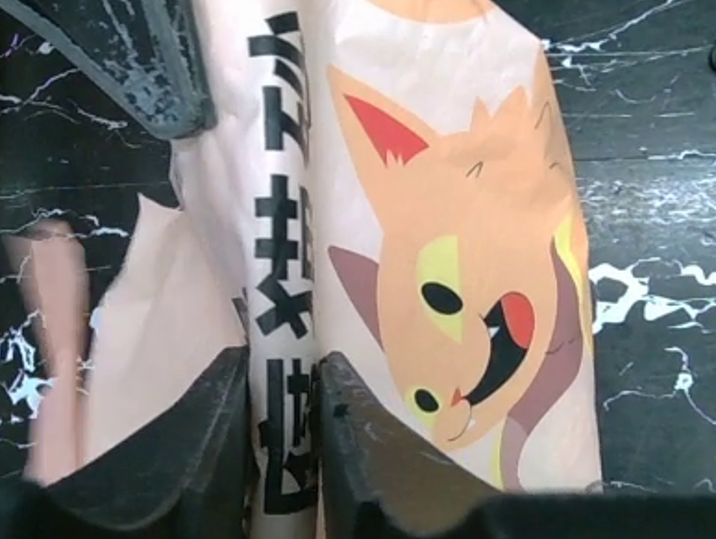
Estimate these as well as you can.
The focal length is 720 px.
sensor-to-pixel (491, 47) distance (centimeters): 18.0
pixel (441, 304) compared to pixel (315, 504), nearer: pixel (315, 504)
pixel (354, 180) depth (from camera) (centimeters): 16.2
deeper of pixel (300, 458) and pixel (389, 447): pixel (300, 458)
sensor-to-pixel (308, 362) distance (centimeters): 12.8
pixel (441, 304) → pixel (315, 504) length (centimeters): 7.1
